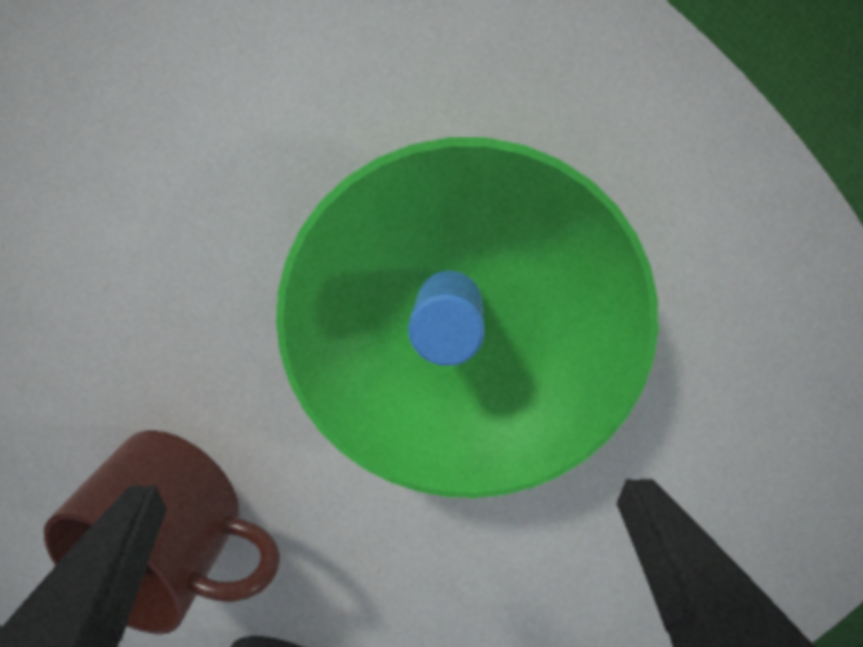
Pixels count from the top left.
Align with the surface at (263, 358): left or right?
left

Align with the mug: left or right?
left

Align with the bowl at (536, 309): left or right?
right

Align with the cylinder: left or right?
right

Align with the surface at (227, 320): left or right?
left

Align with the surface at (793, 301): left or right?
right

